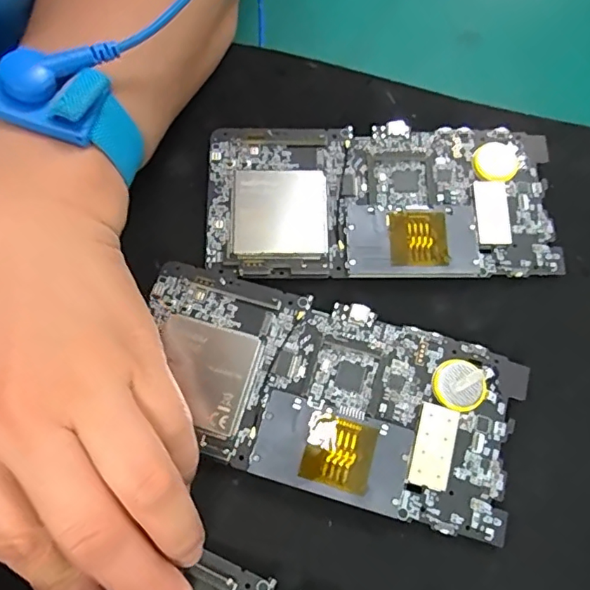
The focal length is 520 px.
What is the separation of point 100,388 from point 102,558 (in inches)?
1.88

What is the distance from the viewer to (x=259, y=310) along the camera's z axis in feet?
0.714

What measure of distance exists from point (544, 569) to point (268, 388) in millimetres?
119

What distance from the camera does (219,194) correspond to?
0.235m

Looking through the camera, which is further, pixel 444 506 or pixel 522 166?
pixel 522 166

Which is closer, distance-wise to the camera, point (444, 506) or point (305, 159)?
point (444, 506)

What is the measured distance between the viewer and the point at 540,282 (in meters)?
0.230

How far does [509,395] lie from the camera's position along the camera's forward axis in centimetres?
20.7

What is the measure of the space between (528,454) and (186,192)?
0.183 metres

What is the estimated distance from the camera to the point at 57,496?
14.4 centimetres

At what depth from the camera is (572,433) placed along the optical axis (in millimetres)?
206

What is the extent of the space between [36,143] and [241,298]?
94mm

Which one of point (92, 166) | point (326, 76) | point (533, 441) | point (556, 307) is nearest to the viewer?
point (92, 166)

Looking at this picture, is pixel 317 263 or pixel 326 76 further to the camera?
pixel 326 76

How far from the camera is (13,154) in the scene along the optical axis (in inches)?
6.82

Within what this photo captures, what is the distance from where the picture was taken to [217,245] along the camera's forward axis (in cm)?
22.9

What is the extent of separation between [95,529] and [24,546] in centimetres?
3.1

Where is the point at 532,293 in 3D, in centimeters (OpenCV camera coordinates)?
(10.5, 0.0, 22.9)

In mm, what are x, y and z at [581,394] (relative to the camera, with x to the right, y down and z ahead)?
(116, 40, 210)

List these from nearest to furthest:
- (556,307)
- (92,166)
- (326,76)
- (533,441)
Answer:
(92,166), (533,441), (556,307), (326,76)

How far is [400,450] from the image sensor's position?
7.68 inches

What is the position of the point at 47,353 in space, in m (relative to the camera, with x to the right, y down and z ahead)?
(-0.072, 0.017, 0.150)

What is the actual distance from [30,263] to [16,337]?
0.025 meters
